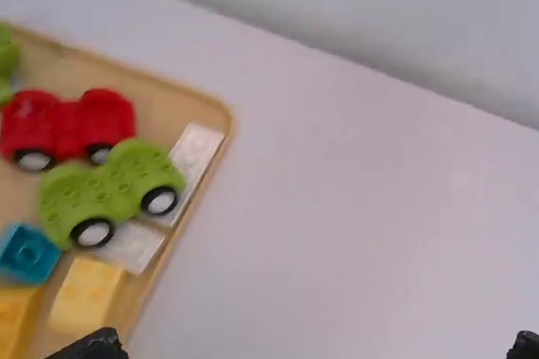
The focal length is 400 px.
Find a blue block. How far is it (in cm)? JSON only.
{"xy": [22, 255], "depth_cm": 25.6}
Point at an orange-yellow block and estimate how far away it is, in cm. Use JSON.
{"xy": [86, 295], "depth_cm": 25.1}
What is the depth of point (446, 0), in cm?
38.5
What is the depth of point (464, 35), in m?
0.410
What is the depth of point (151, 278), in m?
0.275
